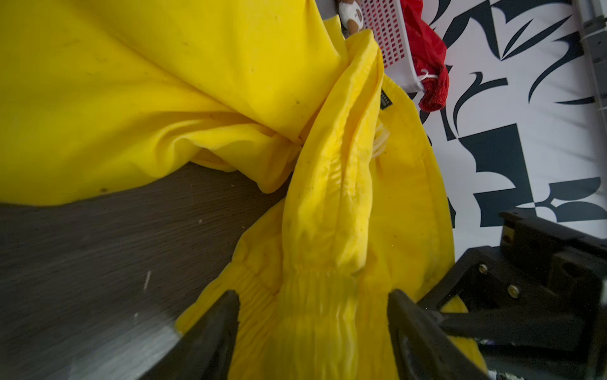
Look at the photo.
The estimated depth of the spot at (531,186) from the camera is fifty-seven centimetres.
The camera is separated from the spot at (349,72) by fourteen centimetres.
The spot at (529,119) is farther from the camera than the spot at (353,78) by forty-one centimetres.
